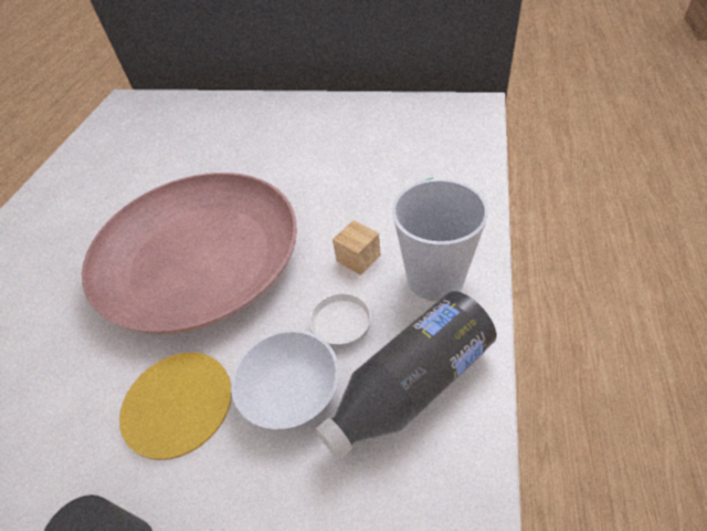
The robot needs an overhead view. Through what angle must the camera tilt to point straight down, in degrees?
41 degrees
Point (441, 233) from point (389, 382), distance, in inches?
7.6 in
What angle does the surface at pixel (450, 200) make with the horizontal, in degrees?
82 degrees
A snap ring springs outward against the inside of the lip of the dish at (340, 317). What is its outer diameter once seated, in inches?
2.3 in
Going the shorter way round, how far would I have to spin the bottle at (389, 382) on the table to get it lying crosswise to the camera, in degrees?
41 degrees
